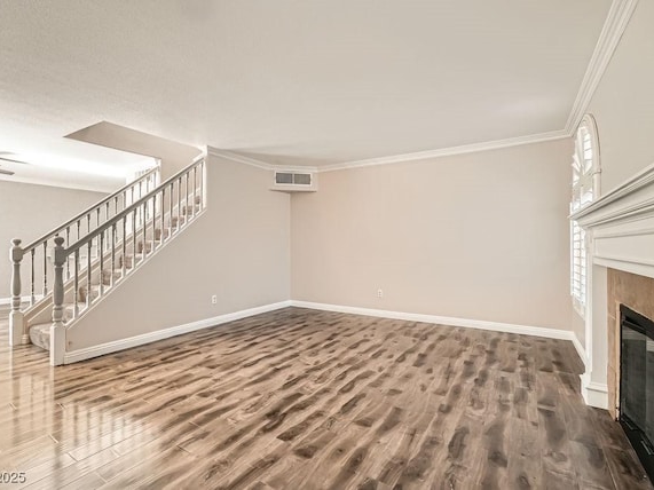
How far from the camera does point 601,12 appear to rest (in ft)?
6.59

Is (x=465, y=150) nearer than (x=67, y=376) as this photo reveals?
No

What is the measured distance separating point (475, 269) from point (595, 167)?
2287 millimetres

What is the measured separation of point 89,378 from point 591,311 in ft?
14.2

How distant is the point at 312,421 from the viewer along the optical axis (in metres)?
2.24

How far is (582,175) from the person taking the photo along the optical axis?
322 cm

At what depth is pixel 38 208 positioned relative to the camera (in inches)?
281

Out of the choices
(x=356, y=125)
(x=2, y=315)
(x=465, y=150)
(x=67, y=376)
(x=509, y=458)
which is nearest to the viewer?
(x=509, y=458)

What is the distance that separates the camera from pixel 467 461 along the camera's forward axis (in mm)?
1835

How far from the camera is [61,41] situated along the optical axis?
2.25m

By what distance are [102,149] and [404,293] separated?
5.21 m

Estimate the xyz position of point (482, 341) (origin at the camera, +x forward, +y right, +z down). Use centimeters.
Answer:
(409, 195, 121)

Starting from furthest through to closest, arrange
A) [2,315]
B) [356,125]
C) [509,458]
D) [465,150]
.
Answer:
[2,315], [465,150], [356,125], [509,458]

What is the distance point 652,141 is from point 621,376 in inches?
61.2

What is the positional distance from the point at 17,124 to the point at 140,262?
2168 millimetres

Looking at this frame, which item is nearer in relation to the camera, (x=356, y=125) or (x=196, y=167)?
(x=356, y=125)

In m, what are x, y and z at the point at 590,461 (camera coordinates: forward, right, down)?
(1.85, 1.49, 1.23)

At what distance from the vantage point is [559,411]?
2.41 m

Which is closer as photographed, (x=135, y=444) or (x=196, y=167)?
(x=135, y=444)

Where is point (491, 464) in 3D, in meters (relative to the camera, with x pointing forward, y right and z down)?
(1.82, 0.92, 1.22)

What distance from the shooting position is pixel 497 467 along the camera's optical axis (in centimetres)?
179

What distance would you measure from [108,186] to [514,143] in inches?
331

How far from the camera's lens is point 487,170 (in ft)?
15.2
